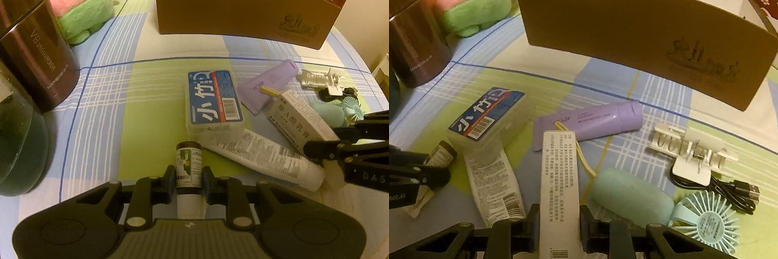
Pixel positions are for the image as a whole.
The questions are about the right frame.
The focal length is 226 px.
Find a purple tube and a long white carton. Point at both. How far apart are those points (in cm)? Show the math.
Purple tube: at (599, 121), depth ~ 21.2 cm
Long white carton: at (559, 186), depth ~ 14.0 cm
Offset in the image plane ~ 6.5 cm
Depth offset = 21.2 - 14.0 = 7.2 cm
Distance = sqrt(offset in the image plane**2 + depth offset**2) = sqrt(6.5**2 + 7.2**2) = 9.7 cm
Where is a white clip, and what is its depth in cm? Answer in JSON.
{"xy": [692, 150], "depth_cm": 16.2}
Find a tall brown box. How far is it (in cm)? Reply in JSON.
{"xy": [635, 48], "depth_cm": 24.6}
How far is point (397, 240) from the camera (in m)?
0.18
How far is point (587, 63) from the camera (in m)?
0.29
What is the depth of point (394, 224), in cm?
19.3
